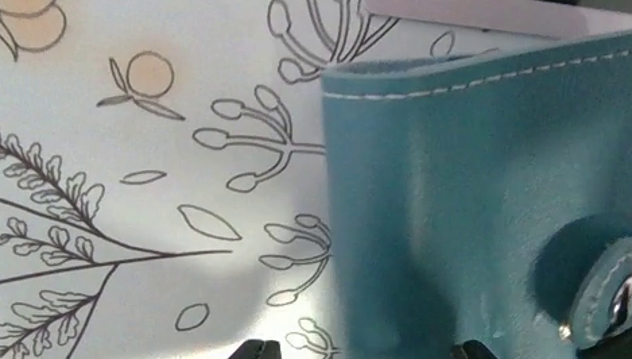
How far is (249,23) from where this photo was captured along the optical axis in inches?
3.53

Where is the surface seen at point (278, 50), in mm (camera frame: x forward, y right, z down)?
(92, -6, -20)

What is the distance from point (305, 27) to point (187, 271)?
0.045 meters

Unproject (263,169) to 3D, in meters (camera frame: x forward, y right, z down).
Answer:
(0.097, -0.009, -0.002)

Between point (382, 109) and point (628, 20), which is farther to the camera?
point (628, 20)

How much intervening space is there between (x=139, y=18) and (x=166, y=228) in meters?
0.033

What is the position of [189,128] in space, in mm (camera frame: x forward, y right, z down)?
(92, -20, -8)

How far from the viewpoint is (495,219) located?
0.090 metres

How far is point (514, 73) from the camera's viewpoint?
84 mm

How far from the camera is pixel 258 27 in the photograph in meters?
0.090

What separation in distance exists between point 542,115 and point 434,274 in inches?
1.16

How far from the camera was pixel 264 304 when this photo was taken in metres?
0.105

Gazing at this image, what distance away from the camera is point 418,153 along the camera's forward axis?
0.082 m

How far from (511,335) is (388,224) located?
33mm

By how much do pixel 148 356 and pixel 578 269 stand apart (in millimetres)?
76

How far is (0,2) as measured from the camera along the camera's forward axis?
0.080 m

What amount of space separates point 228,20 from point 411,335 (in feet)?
0.184

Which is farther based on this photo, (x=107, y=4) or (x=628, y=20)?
(x=628, y=20)

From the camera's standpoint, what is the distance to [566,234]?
0.315 ft

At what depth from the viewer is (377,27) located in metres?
0.095
